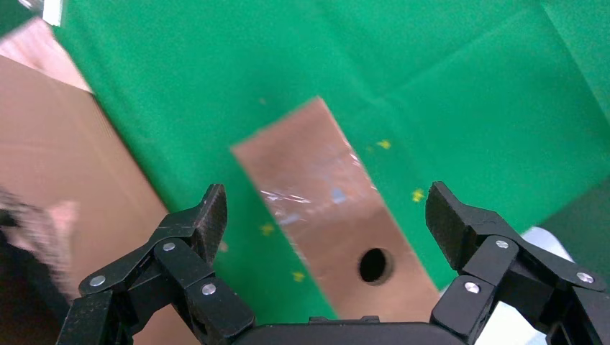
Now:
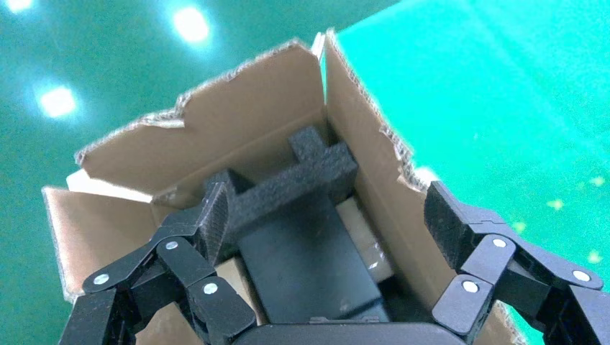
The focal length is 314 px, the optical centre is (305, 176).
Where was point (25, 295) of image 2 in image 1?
out of view
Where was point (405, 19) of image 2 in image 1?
out of view
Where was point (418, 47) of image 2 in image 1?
out of view
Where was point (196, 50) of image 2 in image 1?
out of view
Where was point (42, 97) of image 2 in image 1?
out of view
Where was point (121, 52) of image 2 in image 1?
out of view
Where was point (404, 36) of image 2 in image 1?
out of view
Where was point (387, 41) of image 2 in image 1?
out of view
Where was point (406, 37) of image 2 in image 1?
out of view
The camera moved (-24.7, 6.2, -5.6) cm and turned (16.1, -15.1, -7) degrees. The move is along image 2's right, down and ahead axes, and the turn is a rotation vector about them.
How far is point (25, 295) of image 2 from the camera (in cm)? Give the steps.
In image 1: out of view, so can't triangulate
Estimated depth ≈ 47.6 cm
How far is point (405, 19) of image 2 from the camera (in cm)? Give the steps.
In image 1: out of view, so can't triangulate
Estimated depth ≈ 49.7 cm
